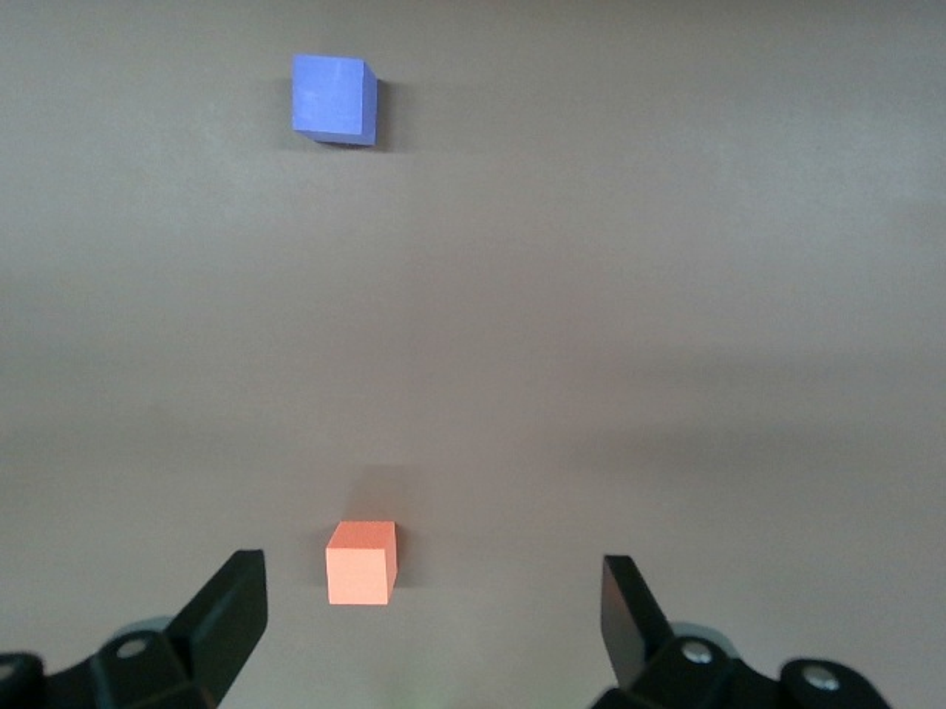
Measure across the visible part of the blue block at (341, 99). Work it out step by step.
Actual span ≈ 7.0 cm
Edges: (293, 99), (376, 99)
Span in the image = 376 - 293 = 83 px
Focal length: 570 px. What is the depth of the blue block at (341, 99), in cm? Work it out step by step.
Depth = focal length × actual span / span in the image = 570 × 7.0 / 83 = 48.1 cm
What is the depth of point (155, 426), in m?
0.604
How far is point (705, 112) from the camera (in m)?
0.532
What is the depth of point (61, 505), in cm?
62.4
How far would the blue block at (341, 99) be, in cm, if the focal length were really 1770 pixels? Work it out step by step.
Depth = focal length × actual span / span in the image = 1770 × 7.0 / 83 = 149.3 cm
